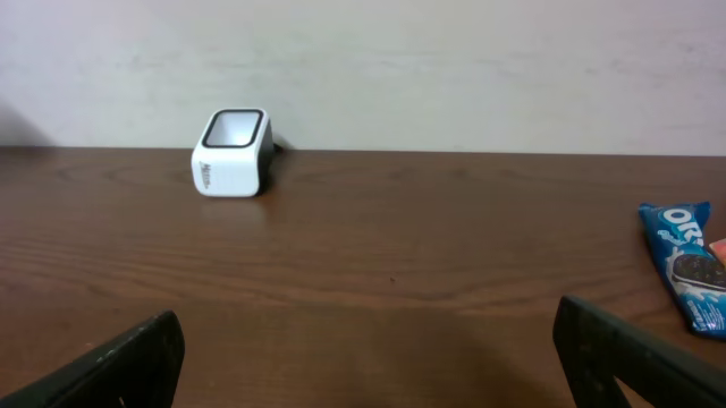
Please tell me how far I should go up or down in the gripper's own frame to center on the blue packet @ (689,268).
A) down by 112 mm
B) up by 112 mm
A
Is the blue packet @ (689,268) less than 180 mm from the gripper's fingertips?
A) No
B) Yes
A
